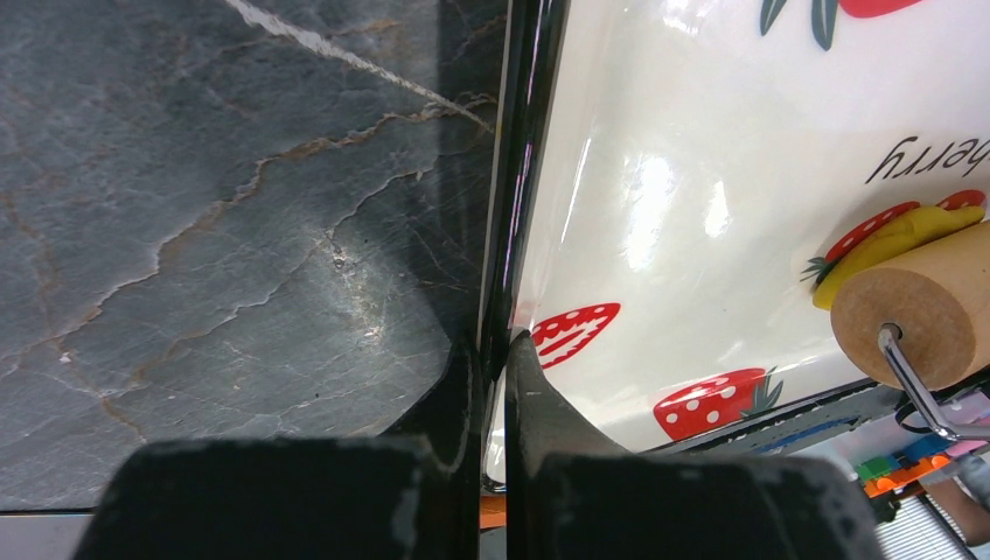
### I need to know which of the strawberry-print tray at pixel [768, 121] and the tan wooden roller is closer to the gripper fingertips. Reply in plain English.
Checking the strawberry-print tray against the tan wooden roller, the one nearer my gripper is the strawberry-print tray.

